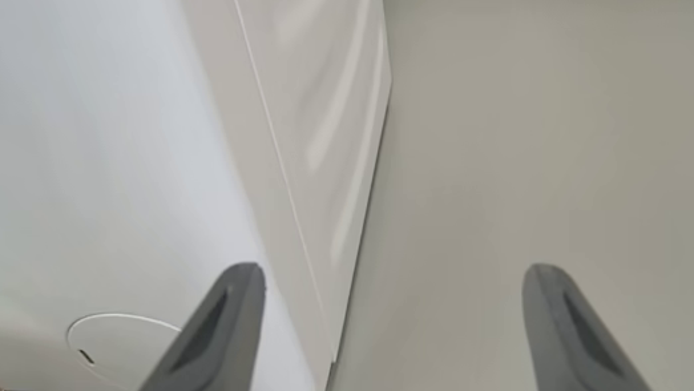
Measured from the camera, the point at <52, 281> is 38.0 cm away.
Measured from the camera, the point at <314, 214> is 40.9 cm away.
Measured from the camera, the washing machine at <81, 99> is 27.7 cm away.
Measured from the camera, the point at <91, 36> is 25.3 cm away.
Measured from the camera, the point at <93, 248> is 35.1 cm away.
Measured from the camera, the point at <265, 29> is 31.9 cm away.
